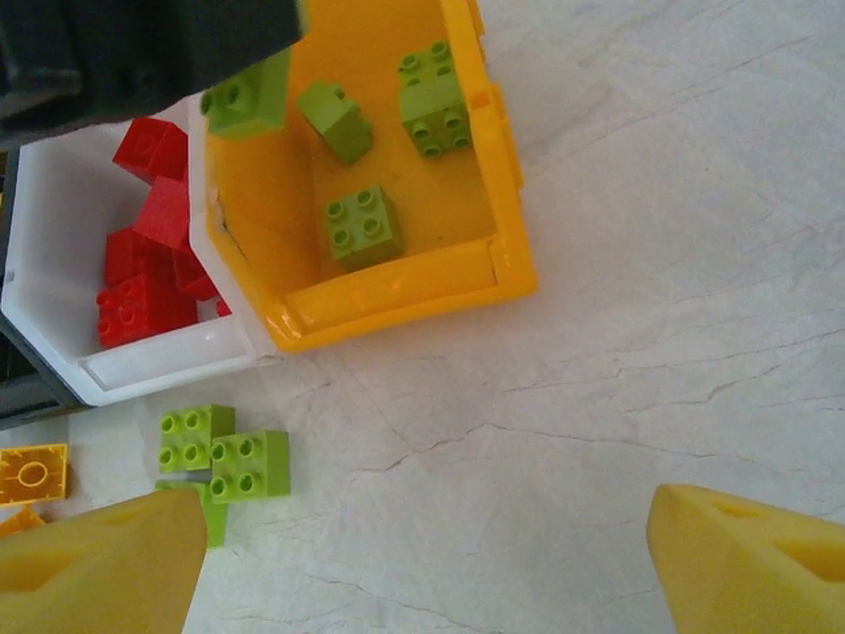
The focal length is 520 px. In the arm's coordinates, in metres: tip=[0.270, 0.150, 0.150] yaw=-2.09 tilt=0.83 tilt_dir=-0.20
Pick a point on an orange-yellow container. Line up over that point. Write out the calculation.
Orange-yellow container: pixel (271, 184)
Spot straight below the gripper: (532, 499)
Error right in the image ≈ -0.104 m
Error up in the image ≈ 0.144 m
Image right, in the arm's axes = (cos(yaw), sin(yaw)) = (cos(-2.09), sin(-2.09)) = (-0.496, -0.868)
Image up, in the arm's axes = (-sin(yaw), cos(yaw)) = (0.868, -0.496)
Move = error right * image right + error up * image up = -0.104 * (-0.496, -0.868) + 0.144 * (0.868, -0.496) = (0.177, 0.019) m
Goal = tip + move = (0.270, 0.150) + (0.177, 0.019) = (0.447, 0.169) m
Length of the move = sqrt(0.177^2 + 0.019^2) = 0.178 m
Lined up before the move (within 0.02 m)? 0.178 >= 0.02, so no
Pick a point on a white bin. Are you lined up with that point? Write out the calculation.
White bin: pixel (74, 197)
Spot straight below the gripper: (532, 499)
Error right in the image ≈ -0.228 m
Error up in the image ≈ 0.160 m
Image right, in the arm's axes = (cos(yaw), sin(yaw)) = (cos(-2.09), sin(-2.09)) = (-0.496, -0.868)
Image up, in the arm's axes = (-sin(yaw), cos(yaw)) = (0.868, -0.496)
Move = error right * image right + error up * image up = -0.228 * (-0.496, -0.868) + 0.160 * (0.868, -0.496) = (0.252, 0.119) m
Goal = tip + move = (0.270, 0.150) + (0.252, 0.119) = (0.522, 0.269) m
Length of the move = sqrt(0.252^2 + 0.119^2) = 0.279 m
Lined up (within 0.02 m)? 0.279 >= 0.02, so no
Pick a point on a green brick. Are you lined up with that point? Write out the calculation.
Green brick: pixel (189, 429)
Spot straight below the gripper: (532, 499)
Error right in the image ≈ -0.166 m
Error up in the image ≈ 0.034 m
Image right, in the arm's axes = (cos(yaw), sin(yaw)) = (cos(-2.09), sin(-2.09)) = (-0.496, -0.868)
Image up, in the arm's axes = (-sin(yaw), cos(yaw)) = (0.868, -0.496)
Move = error right * image right + error up * image up = -0.166 * (-0.496, -0.868) + 0.034 * (0.868, -0.496) = (0.112, 0.127) m
Goal = tip + move = (0.270, 0.150) + (0.112, 0.127) = (0.382, 0.277) m
Length of the move = sqrt(0.112^2 + 0.127^2) = 0.169 m
Lined up (within 0.02 m)? 0.169 >= 0.02, so no
